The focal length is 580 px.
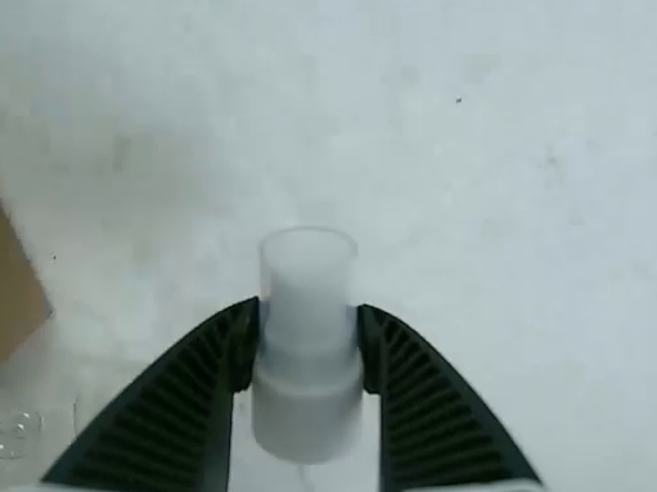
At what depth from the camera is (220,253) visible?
0.664 ft

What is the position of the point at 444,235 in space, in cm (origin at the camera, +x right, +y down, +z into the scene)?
(3.9, -0.3, 19.6)

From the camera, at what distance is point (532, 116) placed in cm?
17.8

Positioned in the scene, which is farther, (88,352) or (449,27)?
(88,352)

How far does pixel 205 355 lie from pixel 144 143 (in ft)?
0.314

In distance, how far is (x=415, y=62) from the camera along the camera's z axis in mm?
172

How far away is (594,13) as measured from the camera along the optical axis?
164 millimetres

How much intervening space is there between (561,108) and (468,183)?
0.114 feet

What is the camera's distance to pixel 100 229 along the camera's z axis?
0.201 m

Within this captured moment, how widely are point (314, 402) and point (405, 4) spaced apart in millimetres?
112

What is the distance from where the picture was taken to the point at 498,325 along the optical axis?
0.211m

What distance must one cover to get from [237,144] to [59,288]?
88 millimetres

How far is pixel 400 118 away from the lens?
0.179 m

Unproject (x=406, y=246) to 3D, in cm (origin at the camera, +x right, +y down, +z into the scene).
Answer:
(2.7, 0.0, 19.8)

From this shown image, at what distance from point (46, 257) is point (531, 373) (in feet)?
0.600

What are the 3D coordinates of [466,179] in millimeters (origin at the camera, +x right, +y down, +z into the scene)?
(44, -22, 187)

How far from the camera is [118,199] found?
7.70 inches

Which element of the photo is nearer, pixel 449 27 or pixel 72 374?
pixel 449 27

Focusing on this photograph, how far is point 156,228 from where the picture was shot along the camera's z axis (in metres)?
0.199

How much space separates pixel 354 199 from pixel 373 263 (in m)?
0.025
